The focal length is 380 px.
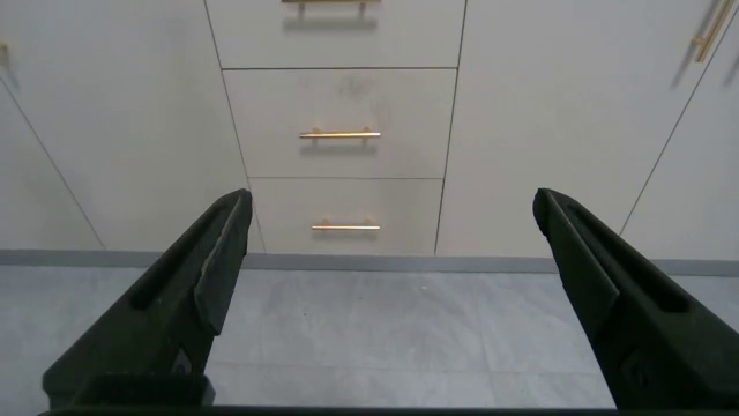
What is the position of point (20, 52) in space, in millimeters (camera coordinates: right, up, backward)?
(-601, 268, -639)

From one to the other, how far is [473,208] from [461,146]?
0.174 m

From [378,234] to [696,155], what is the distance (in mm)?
699

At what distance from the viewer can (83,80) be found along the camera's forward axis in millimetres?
667

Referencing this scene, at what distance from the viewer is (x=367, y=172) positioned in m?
0.789

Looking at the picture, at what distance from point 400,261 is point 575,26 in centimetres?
63.8

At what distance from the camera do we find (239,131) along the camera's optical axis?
2.390 ft

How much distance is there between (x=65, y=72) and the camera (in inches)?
25.95

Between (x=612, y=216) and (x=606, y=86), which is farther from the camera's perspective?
(x=612, y=216)

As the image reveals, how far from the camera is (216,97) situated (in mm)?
684

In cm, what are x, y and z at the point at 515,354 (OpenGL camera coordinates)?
(33.0, -32.7, -81.9)

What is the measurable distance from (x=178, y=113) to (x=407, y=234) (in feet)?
1.816

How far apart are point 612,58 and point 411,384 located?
2.405 feet

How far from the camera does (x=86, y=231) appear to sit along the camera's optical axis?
36.51 inches

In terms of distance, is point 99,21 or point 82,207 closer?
point 99,21

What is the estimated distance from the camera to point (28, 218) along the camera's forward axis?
902 mm

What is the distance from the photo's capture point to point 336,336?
85.5 cm

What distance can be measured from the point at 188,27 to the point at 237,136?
0.207 m

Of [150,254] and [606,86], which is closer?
[606,86]

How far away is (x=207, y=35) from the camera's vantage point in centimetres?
61.3

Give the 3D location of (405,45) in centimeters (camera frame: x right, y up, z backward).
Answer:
(6.5, 27.0, -62.0)
